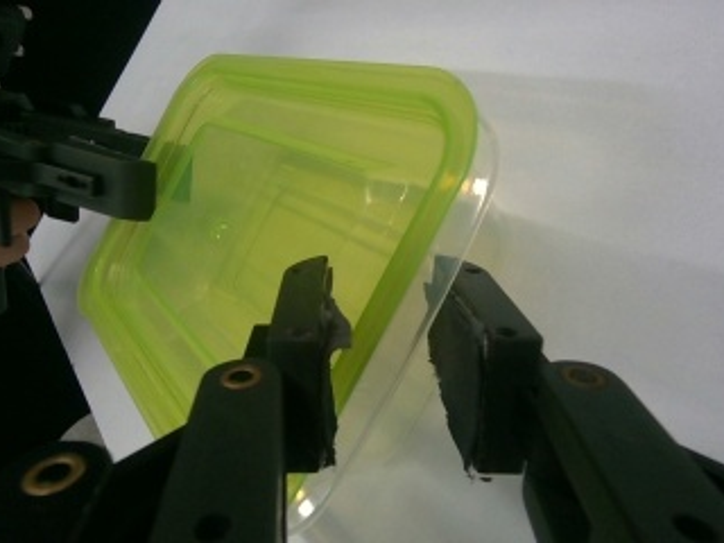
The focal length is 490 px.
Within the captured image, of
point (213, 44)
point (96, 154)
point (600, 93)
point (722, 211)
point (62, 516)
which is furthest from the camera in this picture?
point (213, 44)

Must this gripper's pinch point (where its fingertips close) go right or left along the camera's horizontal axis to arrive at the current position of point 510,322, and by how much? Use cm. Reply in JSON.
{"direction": "right", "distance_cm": 1.9}

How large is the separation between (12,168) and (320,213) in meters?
0.12

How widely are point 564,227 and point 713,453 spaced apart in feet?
0.20

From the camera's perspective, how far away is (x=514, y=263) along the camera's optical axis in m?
0.14

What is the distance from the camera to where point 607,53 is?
0.455 feet

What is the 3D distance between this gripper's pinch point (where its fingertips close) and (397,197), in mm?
42

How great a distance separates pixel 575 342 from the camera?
0.12m

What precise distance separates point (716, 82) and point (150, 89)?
0.35m

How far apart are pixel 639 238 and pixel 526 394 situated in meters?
0.07

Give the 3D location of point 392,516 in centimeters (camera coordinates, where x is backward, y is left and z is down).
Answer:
(-13.4, -0.8, 6.7)

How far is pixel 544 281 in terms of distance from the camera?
0.13 meters

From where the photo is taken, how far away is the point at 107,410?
0.25 m

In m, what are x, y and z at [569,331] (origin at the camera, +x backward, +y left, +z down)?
(-0.122, -0.050, 0.015)

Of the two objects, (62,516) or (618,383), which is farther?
(618,383)

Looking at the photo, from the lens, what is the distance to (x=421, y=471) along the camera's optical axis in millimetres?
134

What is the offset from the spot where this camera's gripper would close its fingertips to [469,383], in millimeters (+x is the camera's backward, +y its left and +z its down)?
(35, -13, 11)

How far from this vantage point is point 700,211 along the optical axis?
0.11 m

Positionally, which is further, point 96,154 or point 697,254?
point 96,154

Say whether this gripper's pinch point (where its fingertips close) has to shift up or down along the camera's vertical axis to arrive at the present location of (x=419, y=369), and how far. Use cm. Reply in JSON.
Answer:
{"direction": "down", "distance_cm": 2.2}

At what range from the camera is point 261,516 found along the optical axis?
0.05 m

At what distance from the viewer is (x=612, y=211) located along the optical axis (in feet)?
0.41

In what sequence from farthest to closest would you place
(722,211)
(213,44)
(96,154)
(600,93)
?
(213,44), (96,154), (600,93), (722,211)

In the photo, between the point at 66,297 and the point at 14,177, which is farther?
the point at 66,297

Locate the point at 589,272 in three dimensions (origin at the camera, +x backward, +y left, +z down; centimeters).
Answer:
(-12.4, -5.6, 0.0)
